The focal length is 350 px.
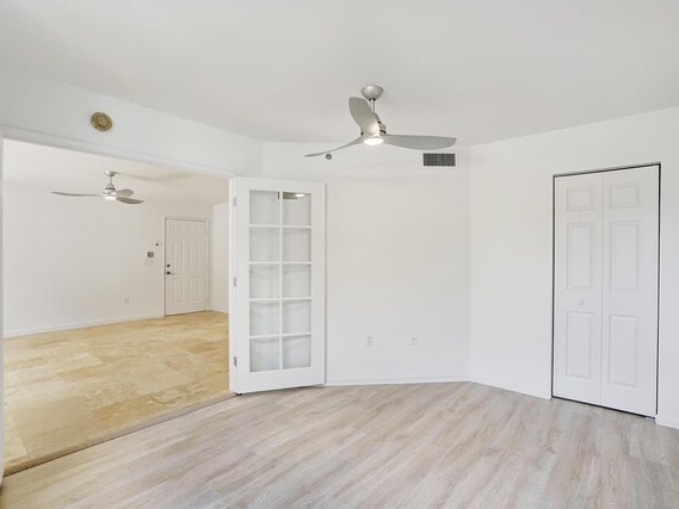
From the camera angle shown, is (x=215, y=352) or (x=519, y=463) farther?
(x=215, y=352)

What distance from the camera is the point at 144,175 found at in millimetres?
5030

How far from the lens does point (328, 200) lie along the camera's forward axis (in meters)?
3.65

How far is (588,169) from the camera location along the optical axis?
3049mm

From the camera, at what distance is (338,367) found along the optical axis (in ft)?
12.0

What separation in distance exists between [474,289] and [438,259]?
0.50 metres

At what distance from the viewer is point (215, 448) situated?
248 cm

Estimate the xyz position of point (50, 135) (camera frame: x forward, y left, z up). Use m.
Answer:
(2.36, 1.88, 0.78)

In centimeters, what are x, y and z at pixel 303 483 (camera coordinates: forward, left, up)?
(210, 21, -135)

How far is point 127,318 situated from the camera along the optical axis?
22.8 ft

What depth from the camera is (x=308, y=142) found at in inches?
143

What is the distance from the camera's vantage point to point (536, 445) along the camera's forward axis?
2466 millimetres

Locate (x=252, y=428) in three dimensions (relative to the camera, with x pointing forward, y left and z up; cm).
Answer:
(275, 67, -134)

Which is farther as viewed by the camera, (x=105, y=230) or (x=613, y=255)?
(x=105, y=230)

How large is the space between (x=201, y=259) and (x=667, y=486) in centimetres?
791

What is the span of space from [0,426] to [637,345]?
4452mm

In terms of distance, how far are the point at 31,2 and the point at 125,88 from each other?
0.84 metres

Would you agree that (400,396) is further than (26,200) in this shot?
No

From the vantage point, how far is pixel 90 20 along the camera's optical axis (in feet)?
5.90

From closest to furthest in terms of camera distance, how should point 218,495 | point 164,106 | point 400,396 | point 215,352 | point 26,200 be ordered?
point 218,495 → point 164,106 → point 400,396 → point 215,352 → point 26,200

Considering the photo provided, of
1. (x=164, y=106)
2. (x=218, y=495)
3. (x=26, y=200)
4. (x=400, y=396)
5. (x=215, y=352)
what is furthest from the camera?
(x=26, y=200)

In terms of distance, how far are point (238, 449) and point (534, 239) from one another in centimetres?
309

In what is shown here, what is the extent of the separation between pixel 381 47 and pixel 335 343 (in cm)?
269
